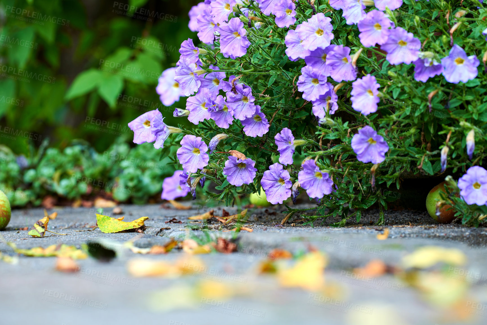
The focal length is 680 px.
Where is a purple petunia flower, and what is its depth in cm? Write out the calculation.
Location: (233, 39)
Edge pixels: (231, 18), (235, 58)
Size in pixels = √((235 - 231)² + (58 - 18)²) = 40 px
Actual size ≈ 5.4 cm
Depth = focal length × actual size / size in pixels = 680 × 5.4 / 40 = 91.8 cm
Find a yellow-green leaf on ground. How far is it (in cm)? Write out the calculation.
Location: (51, 251)
Edge pixels: (7, 243), (87, 255)
Size in pixels = √((87 - 7)² + (255 - 243)²) = 81 px
Actual size ≈ 9.3 cm
Depth = focal length × actual size / size in pixels = 680 × 9.3 / 81 = 78.1 cm
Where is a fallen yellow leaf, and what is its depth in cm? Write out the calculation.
Location: (433, 257)
Edge pixels: (402, 259), (464, 255)
Size in pixels = √((464 - 402)² + (259 - 255)²) = 62 px
Actual size ≈ 6.6 cm
Depth = focal length × actual size / size in pixels = 680 × 6.6 / 62 = 72.4 cm
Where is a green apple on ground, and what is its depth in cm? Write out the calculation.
Location: (444, 208)
Edge pixels: (435, 186), (444, 223)
Size in pixels = √((444 - 435)² + (223 - 186)²) = 38 px
Actual size ≈ 5.3 cm
Depth = focal length × actual size / size in pixels = 680 × 5.3 / 38 = 94.8 cm
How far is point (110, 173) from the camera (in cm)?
156.4
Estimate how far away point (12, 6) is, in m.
1.611
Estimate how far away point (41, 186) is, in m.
1.512
